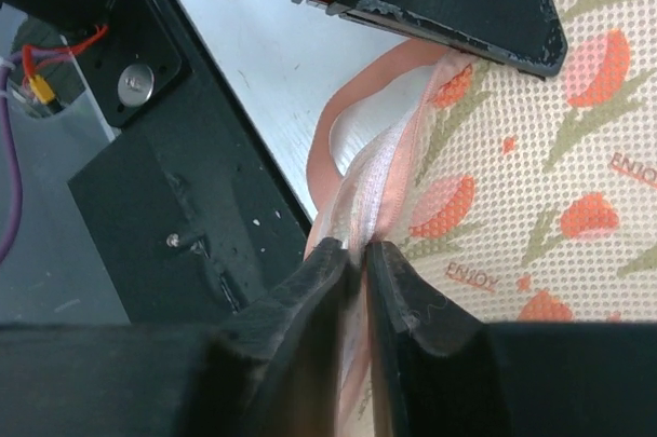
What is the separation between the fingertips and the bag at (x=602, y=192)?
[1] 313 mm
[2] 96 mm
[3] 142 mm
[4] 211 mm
2
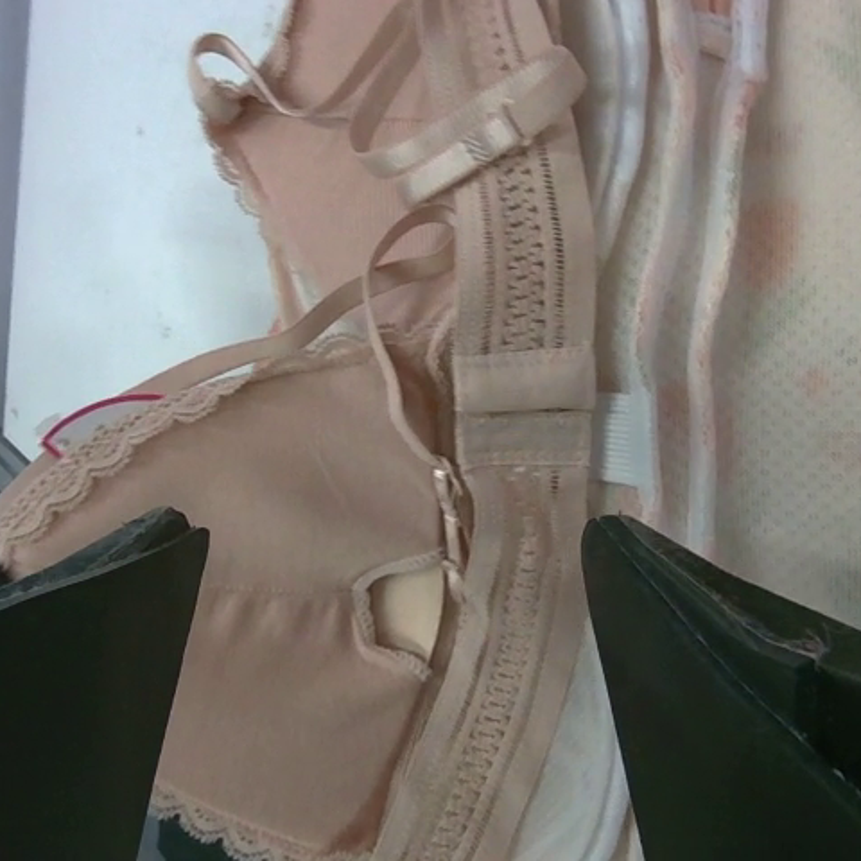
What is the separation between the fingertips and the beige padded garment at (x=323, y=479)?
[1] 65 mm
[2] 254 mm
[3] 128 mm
1
